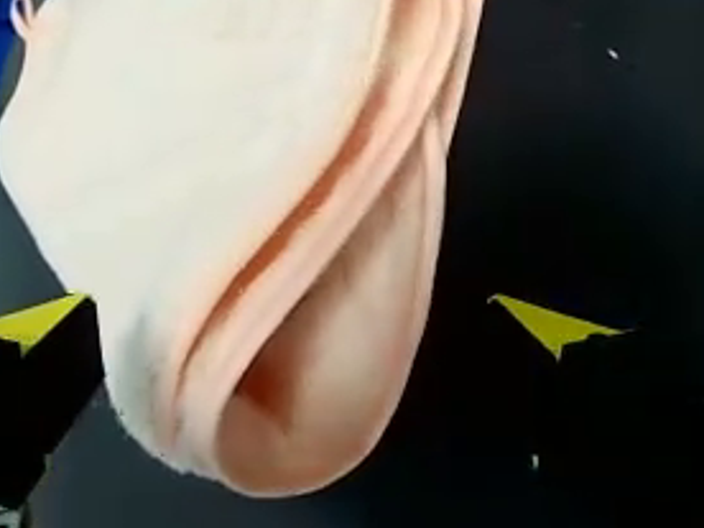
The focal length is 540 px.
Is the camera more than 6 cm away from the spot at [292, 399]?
Yes.
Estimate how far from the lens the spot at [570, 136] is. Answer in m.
0.122 m.
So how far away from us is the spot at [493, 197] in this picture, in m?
0.137 m.
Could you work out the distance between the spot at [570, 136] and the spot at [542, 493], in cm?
8.8 cm.
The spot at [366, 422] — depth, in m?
0.139 m.
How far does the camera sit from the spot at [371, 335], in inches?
5.4 in.
